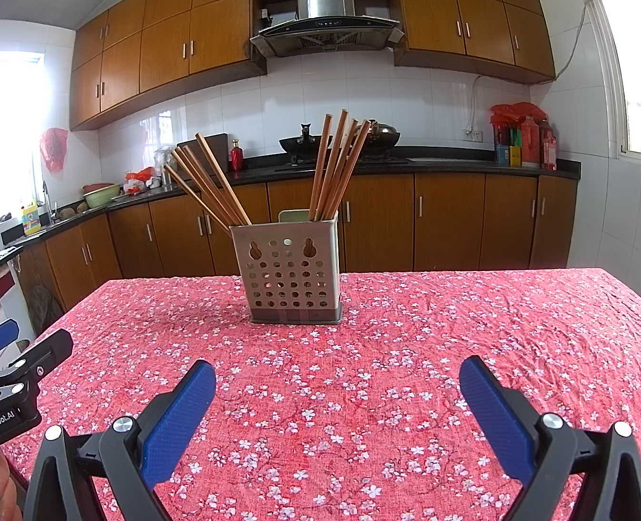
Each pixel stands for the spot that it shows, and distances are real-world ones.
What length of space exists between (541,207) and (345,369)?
5.697ft

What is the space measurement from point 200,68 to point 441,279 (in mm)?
1793

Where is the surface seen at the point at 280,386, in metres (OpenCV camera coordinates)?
(-0.043, 0.129, 0.283)

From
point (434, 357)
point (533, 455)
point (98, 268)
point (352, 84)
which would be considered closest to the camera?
point (533, 455)

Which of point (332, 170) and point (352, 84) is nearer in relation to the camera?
point (332, 170)

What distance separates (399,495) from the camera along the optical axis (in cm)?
15.8

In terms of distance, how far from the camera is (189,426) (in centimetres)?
8.3

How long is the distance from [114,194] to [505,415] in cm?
252.8

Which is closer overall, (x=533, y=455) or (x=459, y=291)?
(x=533, y=455)

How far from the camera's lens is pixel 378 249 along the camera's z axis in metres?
1.554

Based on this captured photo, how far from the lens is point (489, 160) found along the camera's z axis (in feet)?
5.982

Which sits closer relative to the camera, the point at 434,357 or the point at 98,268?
the point at 434,357

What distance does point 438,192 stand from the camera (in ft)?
4.659

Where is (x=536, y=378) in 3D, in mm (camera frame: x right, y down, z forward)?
(231, 124, 233)

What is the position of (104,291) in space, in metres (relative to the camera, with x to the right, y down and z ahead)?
(-0.507, 0.064, 0.550)

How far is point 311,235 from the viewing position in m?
0.343

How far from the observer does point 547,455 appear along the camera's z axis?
0.141 feet

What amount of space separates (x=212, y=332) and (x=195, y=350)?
0.147 ft

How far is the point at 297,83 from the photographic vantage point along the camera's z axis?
1.753 meters

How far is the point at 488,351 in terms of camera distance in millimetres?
294

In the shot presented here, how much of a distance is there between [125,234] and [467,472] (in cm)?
201.1

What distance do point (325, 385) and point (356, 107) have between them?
6.309 ft

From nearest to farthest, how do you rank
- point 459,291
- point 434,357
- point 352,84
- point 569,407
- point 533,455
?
point 533,455 < point 569,407 < point 434,357 < point 459,291 < point 352,84
